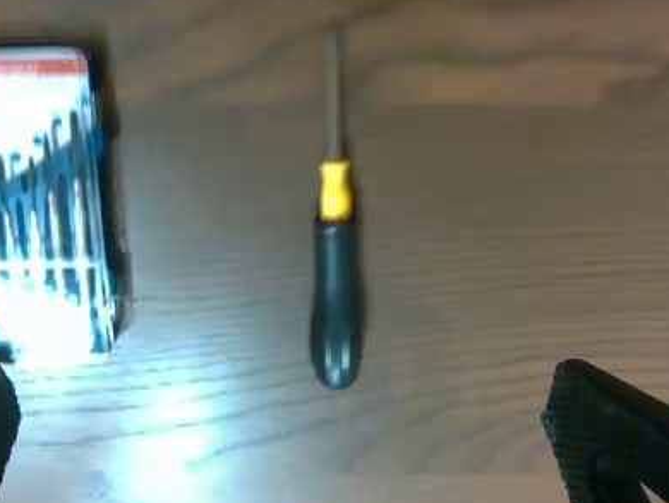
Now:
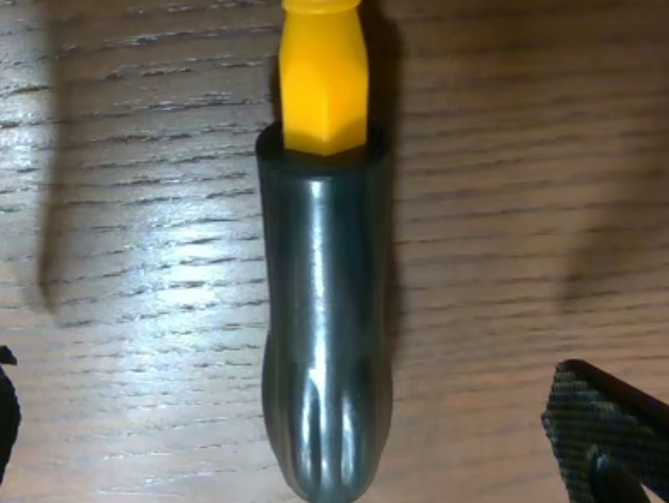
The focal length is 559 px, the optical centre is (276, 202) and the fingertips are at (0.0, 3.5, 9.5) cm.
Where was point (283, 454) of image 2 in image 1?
[316, 360]
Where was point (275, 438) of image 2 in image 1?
[314, 357]
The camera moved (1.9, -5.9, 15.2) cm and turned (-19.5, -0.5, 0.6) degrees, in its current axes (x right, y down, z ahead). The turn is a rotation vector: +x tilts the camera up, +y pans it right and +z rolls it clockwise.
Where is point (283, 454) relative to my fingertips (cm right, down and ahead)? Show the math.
In image 1: (316, 360)
Lens distortion: small
With the camera's turn undone = (316, 360) rotated by (19.5, 0.5, -0.6) degrees = (320, 165)
Shift in y = 165 - 454 = -289 px
Pixels from centre = 165 - 202 = -37 px
Depth = (focal length * move down - pixels from centre * move ahead) / shift = (559 * (-5.9) - (-37) * 15.2) / (-289) = (-3298.1 - (-562.4)) / (-289) = -2735.7 / (-289) = 9.5 cm
Right of the camera = (x - centre x) * depth / focal length = (283 - 276) * 9.5 / 559 = 0.1 cm
Down from the camera = (y - centre y) * depth / focal length = (454 - 202) * 9.5 / 559 = 4.3 cm
From the fingertips = (right, down, depth) - fingertips = (0.1, 4.3, 9.5) - (0.0, 3.5, 9.5) = (0.1, 0.8, 0.0) cm
If I closed now, would that point be between the fingertips? yes
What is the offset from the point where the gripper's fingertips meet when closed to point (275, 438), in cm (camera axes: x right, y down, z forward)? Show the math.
In image 1: (314, 357)
Lens distortion: small
With the camera's turn undone = (314, 357) rotated by (19.5, 0.5, -0.6) degrees = (318, 163)
Shift in y = 163 - 438 = -275 px
Pixels from centre = 163 - 202 = -39 px
Depth = (focal length * move down - pixels from centre * move ahead) / shift = (559 * (-5.9) - (-39) * 15.2) / (-275) = (-3298.1 - (-592.8)) / (-275) = -2705.3 / (-275) = 9.8 cm
Right of the camera = (x - centre x) * depth / focal length = (275 - 276) * 9.8 / 559 = 0.0 cm
Down from the camera = (y - centre y) * depth / focal length = (438 - 202) * 9.8 / 559 = 4.1 cm
From the fingertips = (right, down, depth) - fingertips = (0.0, 4.1, 9.8) - (0.0, 3.5, 9.5) = (0.0, 0.6, 0.3) cm
If I closed now, would that point be between the fingertips? yes
